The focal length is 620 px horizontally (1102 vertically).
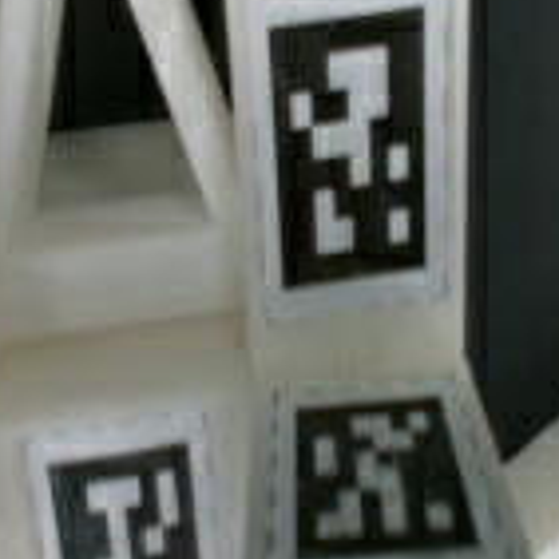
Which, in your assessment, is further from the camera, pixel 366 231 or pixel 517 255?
pixel 517 255

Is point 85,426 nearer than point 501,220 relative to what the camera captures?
Yes

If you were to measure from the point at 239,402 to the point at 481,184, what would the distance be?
0.355 feet

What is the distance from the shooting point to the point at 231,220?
4.47 inches

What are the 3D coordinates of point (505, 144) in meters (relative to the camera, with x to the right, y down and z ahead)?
(0.068, -0.023, 0.184)

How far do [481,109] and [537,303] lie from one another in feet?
0.137

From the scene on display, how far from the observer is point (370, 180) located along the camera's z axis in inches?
3.87

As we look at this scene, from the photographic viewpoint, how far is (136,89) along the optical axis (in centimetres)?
17.5

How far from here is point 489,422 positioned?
0.202 m

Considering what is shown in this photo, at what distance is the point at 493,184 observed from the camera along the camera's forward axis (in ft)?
0.611

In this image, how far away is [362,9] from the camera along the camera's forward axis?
0.096 m

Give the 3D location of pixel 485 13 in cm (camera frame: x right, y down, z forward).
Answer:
(5.9, -4.3, 17.6)

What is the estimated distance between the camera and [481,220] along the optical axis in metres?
0.189

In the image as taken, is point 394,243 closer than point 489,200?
Yes

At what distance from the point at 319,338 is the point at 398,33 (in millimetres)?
30

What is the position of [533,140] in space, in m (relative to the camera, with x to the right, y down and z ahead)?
(0.076, -0.024, 0.184)

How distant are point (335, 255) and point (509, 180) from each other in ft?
0.354

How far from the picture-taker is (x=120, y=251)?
11.4cm

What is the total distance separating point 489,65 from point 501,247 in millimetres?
33

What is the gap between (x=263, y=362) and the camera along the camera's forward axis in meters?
0.101

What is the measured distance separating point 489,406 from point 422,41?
118mm
